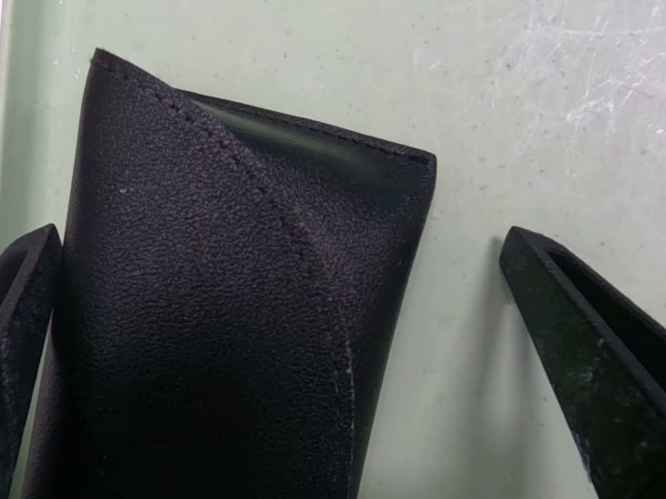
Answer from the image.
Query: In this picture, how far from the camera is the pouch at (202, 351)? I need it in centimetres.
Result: about 10.2 centimetres
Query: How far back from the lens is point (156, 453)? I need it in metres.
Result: about 0.101 metres
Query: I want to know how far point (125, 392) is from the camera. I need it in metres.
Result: about 0.101 metres
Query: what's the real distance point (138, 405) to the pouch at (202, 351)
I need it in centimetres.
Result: about 1.5 centimetres
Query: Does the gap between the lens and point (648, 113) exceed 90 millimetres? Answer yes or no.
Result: yes
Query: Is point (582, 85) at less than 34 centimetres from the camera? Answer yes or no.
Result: yes
